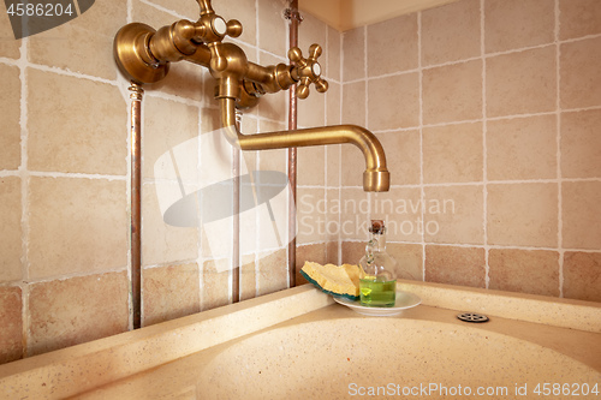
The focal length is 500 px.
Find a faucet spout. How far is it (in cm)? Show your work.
Pixel: (310, 139)
Edge pixels: (221, 120), (385, 161)
Apparent size = sqrt((385 - 221)**2 + (161 - 120)**2) = 169 px
Real size ~ 20.2 cm
Distance = focal length * real size / apparent size = 500 * 20.2 / 169 = 59.8 cm
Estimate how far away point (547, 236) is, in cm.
84.1
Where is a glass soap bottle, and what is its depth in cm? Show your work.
Pixel: (378, 270)
Edge pixels: (376, 220), (378, 306)
Apparent size = sqrt((378 - 376)**2 + (306 - 220)**2) = 86 px
Real size ~ 13.9 cm
Distance = focal length * real size / apparent size = 500 * 13.9 / 86 = 80.8 cm
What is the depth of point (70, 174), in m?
0.617
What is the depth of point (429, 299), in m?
0.871
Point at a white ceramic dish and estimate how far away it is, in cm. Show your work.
Pixel: (382, 311)
Edge pixels: (338, 303), (421, 302)
Apparent size = sqrt((421 - 338)**2 + (303 - 302)**2) = 83 px
Real size ~ 13.6 cm
Distance = focal length * real size / apparent size = 500 * 13.6 / 83 = 81.9 cm
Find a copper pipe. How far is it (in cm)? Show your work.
Pixel: (136, 204)
Edge pixels: (136, 84), (136, 327)
Apparent size = 327 - 84 = 243 px
Real size ~ 32.4 cm
Distance = focal length * real size / apparent size = 500 * 32.4 / 243 = 66.7 cm
